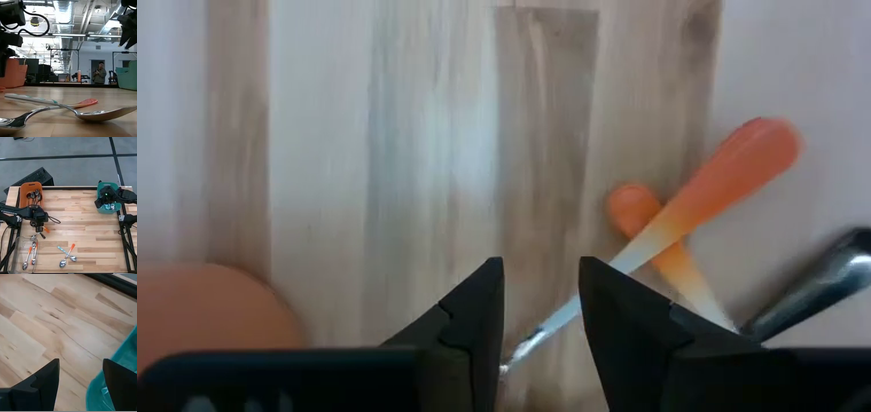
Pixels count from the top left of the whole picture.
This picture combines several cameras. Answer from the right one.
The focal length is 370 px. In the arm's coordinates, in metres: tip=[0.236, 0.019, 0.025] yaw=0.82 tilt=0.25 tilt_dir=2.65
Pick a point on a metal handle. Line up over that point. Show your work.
Metal handle: at (826, 285)
Where the gripper would land: (539, 247)
Offset right in the picture ~ 0.104 m
Offset up in the picture ~ -0.011 m
Picture right, in the arm's axes = (cos(yaw), sin(yaw)) = (cos(0.82), sin(0.82)) = (0.682, 0.731)
Picture up, in the arm's axes = (-sin(yaw), cos(yaw)) = (-0.731, 0.682)
Move = offset right * picture right + offset up * picture up = 0.104 * (0.682, 0.731) + (-0.011) * (-0.731, 0.682) = (0.079, 0.069) m
Goal = tip + move = (0.236, 0.019) + (0.079, 0.069) = (0.315, 0.088) m
Distance to move = sqrt(0.079**2 + 0.069**2) = 0.105 m
Lined up already (within 0.02 m)? 0.105 >= 0.02, so no
